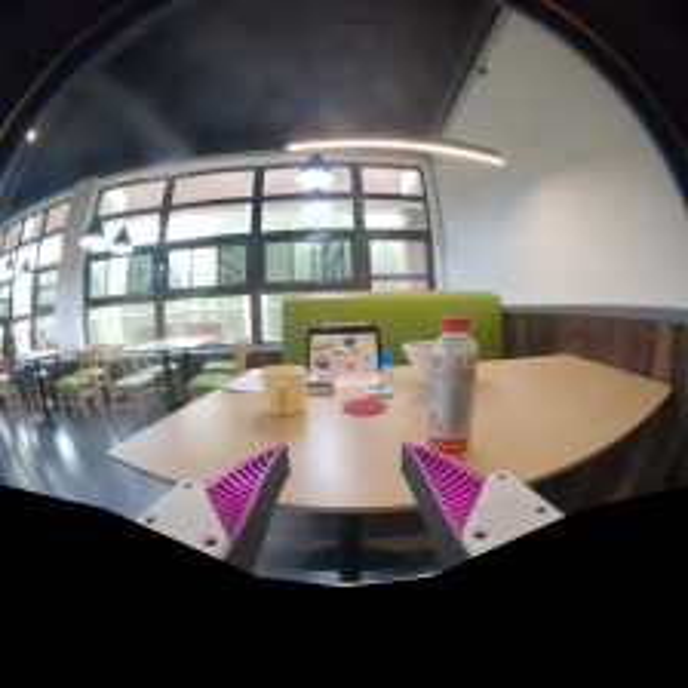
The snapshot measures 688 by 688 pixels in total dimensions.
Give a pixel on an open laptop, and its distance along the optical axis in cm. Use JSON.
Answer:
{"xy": [345, 351], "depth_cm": 87.5}

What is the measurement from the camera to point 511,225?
5.061 ft

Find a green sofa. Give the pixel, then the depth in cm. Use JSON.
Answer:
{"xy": [394, 320], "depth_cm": 145.4}

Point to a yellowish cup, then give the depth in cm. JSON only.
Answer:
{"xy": [284, 391], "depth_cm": 47.2}

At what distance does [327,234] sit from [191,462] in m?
3.25

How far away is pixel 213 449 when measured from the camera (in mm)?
332

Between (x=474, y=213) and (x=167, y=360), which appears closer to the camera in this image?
(x=167, y=360)

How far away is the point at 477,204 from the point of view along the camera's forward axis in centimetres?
199.0

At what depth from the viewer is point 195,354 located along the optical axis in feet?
9.40

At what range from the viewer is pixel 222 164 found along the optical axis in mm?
2665

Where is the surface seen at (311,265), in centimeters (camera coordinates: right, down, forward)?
(-41.9, -94.8, 320.6)

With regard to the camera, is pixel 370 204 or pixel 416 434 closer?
pixel 416 434

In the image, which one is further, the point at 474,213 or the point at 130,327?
the point at 130,327

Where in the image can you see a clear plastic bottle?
[453,385]

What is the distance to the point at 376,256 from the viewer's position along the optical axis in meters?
3.25

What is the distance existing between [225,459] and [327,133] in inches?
138.05

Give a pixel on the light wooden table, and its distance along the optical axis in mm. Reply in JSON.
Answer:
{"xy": [339, 453], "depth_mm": 342}

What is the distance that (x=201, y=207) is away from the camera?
111.28 inches

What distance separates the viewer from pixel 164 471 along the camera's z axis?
252 mm

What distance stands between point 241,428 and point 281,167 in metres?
3.58

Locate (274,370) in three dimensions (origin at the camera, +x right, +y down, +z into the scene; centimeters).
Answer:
(-14.9, 5.8, 54.9)

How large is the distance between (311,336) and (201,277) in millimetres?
2819
